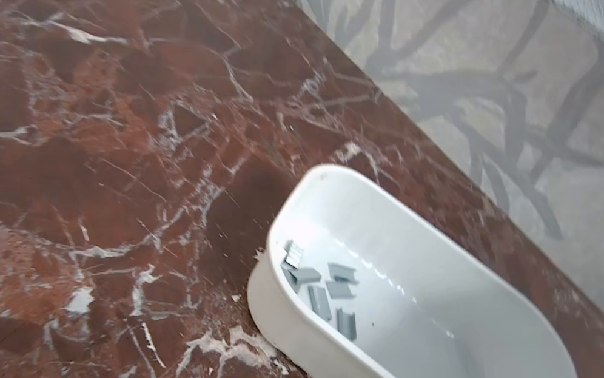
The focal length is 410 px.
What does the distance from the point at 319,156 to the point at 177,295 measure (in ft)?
0.854

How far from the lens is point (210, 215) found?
0.350 metres

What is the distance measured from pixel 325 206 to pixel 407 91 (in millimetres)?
434

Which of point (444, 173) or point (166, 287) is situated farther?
point (444, 173)

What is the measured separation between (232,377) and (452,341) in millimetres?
225

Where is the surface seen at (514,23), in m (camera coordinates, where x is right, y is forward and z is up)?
(0.271, 0.668, 0.204)

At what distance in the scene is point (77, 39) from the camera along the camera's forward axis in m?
0.400

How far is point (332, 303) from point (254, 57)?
34.3 cm

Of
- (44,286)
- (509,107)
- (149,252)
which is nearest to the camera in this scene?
(44,286)

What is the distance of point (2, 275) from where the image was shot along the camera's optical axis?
22.0cm

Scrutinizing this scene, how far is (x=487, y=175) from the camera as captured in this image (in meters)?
0.721

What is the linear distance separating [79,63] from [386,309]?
367 mm

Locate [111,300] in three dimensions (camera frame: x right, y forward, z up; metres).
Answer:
(-0.128, 0.253, -0.071)

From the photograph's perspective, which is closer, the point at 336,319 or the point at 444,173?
the point at 336,319

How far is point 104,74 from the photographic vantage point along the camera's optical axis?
38.8 cm

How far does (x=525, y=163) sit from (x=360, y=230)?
0.390 metres

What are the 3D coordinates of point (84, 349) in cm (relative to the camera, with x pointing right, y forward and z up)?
(-13.3, 22.4, -9.4)

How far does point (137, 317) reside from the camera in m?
0.257

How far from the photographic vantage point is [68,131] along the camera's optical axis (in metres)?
0.319

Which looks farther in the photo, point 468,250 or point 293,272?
point 468,250

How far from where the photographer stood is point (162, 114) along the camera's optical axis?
399mm

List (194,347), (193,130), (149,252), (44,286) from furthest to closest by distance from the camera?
(193,130), (149,252), (194,347), (44,286)

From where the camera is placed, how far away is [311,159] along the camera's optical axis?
0.487 m
